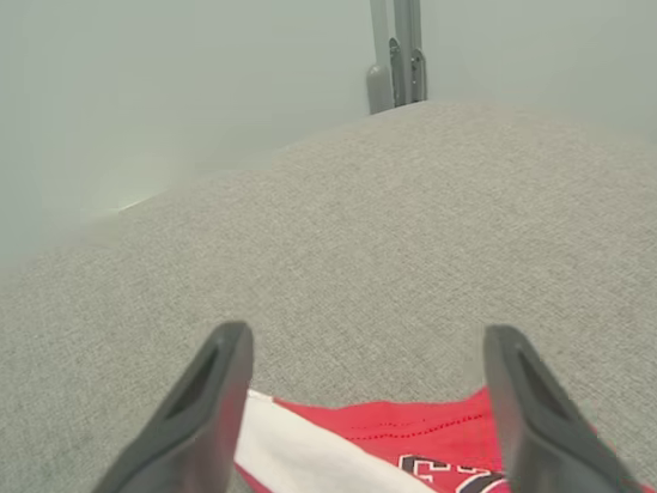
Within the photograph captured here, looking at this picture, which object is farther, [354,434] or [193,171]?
[193,171]

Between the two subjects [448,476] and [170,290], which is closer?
[448,476]

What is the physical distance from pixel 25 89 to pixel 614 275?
769mm

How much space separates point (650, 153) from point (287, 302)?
0.911ft

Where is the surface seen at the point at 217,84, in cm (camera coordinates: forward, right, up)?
(89.9, -16.4, 23.7)

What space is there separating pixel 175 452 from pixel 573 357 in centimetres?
21.1

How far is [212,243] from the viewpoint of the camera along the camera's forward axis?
382 mm

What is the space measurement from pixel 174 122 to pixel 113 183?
0.421ft

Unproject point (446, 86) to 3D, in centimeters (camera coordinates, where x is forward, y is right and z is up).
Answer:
(105.2, 20.7, 27.7)

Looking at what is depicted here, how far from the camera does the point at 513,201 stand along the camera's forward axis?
1.183ft

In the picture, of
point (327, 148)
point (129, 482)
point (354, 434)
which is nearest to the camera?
point (129, 482)

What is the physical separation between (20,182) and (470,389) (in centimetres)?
78.6

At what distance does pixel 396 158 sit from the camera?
0.44 metres

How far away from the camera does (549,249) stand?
1.025 ft

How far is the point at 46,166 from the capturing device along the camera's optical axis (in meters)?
0.85

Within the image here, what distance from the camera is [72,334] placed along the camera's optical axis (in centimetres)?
33.3

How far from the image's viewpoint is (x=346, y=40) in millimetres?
966

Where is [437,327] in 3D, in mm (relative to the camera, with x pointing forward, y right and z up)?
(277, 51, -39)

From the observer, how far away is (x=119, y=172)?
89.5 centimetres

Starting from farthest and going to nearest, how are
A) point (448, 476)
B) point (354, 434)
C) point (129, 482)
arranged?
point (354, 434), point (448, 476), point (129, 482)

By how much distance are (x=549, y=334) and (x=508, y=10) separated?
737 millimetres

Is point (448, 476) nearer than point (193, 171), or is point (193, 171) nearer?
point (448, 476)

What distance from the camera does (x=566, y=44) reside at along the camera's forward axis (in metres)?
0.80
